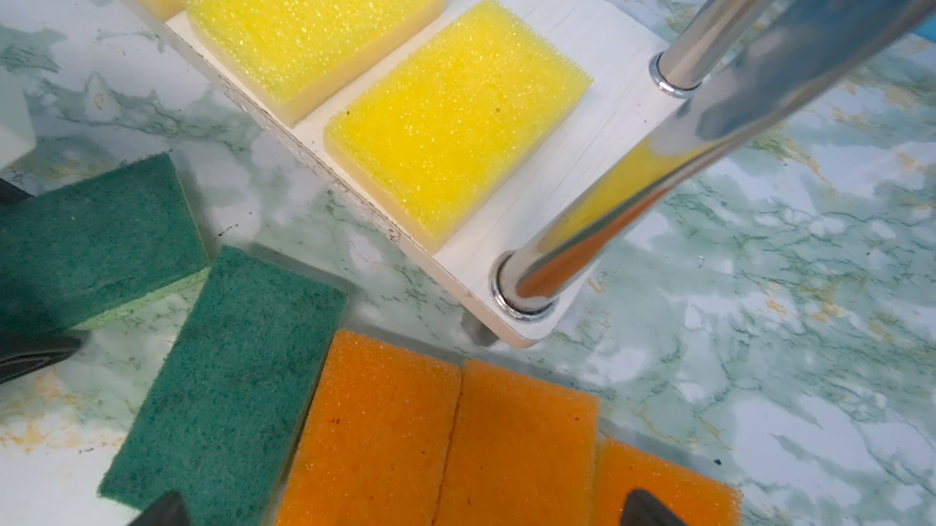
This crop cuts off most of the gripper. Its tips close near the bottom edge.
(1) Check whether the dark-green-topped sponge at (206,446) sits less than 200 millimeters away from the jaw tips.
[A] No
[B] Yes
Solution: B
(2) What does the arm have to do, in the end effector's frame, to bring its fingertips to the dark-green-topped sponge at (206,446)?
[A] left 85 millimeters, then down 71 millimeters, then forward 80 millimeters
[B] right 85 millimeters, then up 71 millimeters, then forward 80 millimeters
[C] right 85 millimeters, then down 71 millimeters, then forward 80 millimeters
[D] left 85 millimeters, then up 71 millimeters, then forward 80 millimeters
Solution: A
